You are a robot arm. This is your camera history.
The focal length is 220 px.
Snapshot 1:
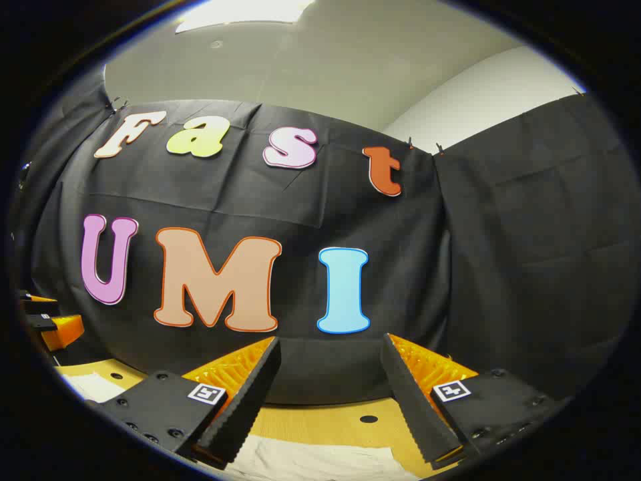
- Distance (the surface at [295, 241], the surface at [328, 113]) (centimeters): 168.6
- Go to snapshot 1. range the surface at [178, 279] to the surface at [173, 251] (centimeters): 8.7
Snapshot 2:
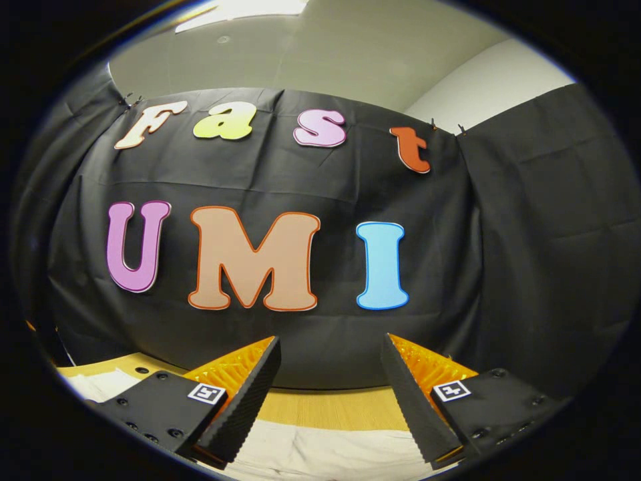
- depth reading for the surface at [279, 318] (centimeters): 52.2
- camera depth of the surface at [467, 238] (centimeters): 73.0
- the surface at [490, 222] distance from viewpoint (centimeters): 70.3
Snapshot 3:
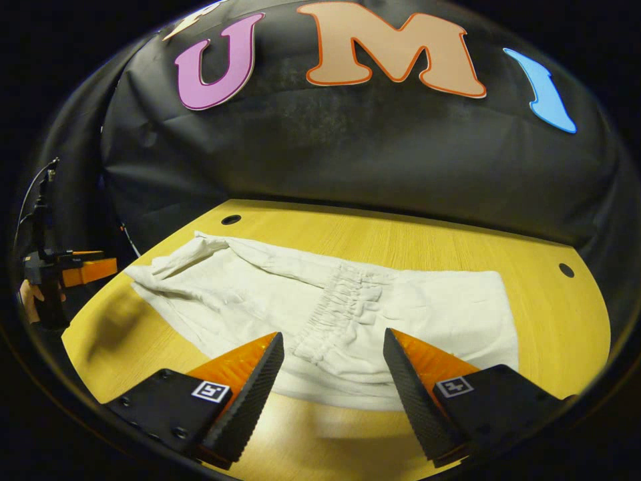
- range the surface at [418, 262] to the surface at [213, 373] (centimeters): 35.2
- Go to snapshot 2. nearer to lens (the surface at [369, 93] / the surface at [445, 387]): surface at [445, 387]
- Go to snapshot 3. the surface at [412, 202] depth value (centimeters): 44.5
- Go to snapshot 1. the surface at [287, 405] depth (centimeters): 47.5
